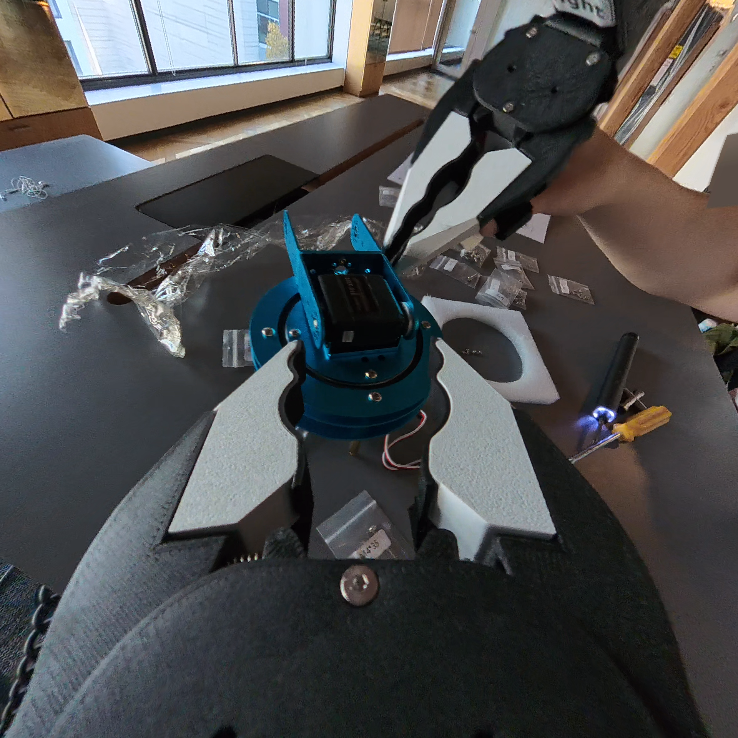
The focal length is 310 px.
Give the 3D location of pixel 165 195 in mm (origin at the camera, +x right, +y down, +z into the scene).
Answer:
(-246, -210, 374)

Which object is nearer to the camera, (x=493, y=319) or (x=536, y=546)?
(x=536, y=546)

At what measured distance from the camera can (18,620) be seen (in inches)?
35.92

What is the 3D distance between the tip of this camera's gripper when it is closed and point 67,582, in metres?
0.189

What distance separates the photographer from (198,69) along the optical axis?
3.313m

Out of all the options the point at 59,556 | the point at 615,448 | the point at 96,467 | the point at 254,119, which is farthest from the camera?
the point at 254,119

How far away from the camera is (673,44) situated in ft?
10.280

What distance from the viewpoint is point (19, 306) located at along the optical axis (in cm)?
24.1

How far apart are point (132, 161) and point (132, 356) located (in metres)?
1.737

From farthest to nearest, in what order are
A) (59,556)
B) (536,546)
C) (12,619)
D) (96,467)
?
(12,619), (96,467), (59,556), (536,546)

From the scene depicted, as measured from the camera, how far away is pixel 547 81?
173 mm

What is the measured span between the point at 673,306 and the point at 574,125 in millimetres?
452

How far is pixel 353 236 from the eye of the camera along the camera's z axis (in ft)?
0.805

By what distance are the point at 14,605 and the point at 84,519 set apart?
4.409 ft

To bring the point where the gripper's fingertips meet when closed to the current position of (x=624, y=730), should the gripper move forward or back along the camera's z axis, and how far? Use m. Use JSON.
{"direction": "back", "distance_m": 0.116}

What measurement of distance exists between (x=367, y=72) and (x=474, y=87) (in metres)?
6.400

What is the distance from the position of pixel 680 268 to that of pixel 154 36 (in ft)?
15.134

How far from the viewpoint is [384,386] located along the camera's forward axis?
0.170m

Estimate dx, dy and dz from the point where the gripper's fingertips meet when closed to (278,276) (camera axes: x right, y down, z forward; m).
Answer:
(-0.094, -0.082, 0.170)

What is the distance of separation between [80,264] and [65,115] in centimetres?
299.2

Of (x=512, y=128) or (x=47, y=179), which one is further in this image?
(x=47, y=179)

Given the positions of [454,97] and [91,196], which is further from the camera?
[91,196]

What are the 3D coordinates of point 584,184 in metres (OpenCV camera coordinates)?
(0.165, -0.142, 0.237)

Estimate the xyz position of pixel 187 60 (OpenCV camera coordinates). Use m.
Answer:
(-1.905, -3.236, 3.248)

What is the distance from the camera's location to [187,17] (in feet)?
10.107

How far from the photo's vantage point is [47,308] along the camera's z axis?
244mm

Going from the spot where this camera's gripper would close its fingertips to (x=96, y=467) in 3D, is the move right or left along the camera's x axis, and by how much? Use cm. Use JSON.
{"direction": "left", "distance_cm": 16.2}
